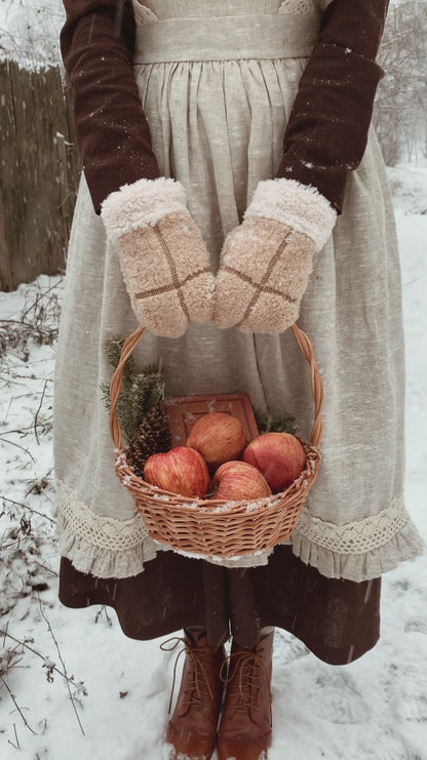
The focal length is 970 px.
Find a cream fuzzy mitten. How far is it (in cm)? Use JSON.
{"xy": [160, 255], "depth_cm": 115.1}
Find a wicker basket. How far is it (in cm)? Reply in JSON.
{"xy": [219, 514], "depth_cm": 108.1}
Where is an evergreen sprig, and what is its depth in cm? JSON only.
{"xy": [133, 389], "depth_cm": 125.9}
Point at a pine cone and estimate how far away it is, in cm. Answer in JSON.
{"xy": [149, 439], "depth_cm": 124.2}
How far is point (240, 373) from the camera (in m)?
1.356
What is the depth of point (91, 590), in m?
1.532
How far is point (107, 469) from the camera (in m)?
1.334
